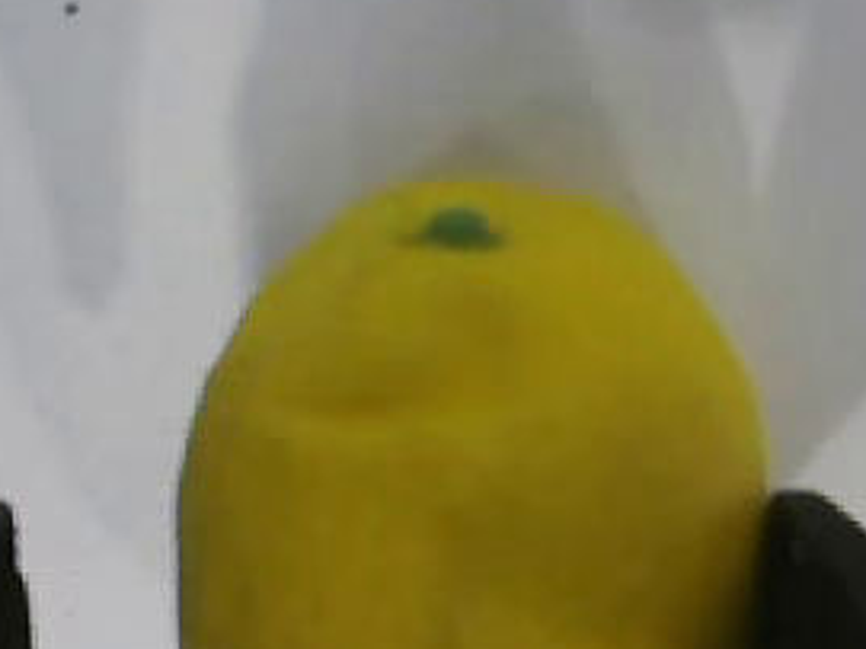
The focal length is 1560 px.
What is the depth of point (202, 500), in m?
0.118
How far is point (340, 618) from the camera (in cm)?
10.9
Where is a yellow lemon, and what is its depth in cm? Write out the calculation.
Pixel: (474, 465)
Opposite edges: (183, 623), (749, 623)
Apparent size = 749 - 183 = 566 px
Physical size: about 4.2 cm
Depth = focal length * physical size / apparent size = 1560 * 4.2 / 566 = 11.6 cm
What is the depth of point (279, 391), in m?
0.115
